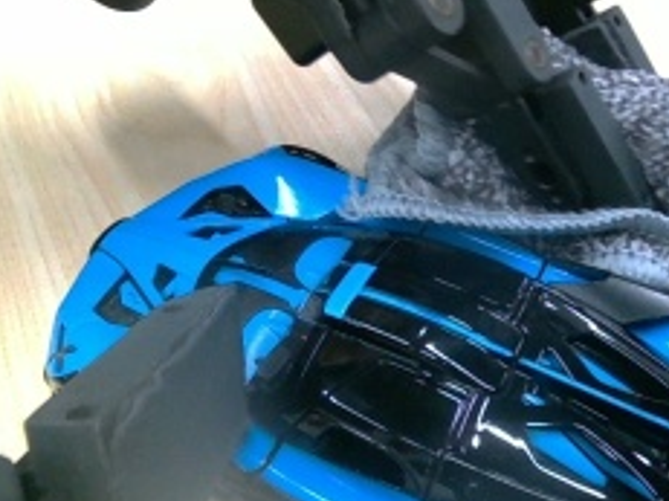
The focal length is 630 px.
Query: Determine whether the spot at (487, 363) is positioned at a distance of less than 100 millimeters from the camera.
Result: Yes
Query: the spot at (566, 192) vs the spot at (583, 432), which is further away
Result: The spot at (566, 192)
Query: Range to the spot at (322, 340)?
Result: ~90 millimeters
Query: Of the spot at (166, 490) and the spot at (241, 204), which one is farther from the camera?
Result: The spot at (241, 204)
Query: What depth does the camera see the spot at (476, 233) at?
Result: ~111 millimeters
Query: Estimate how far the spot at (241, 204) lies from the spot at (583, 432) in the physical scene.
Result: ~74 millimeters
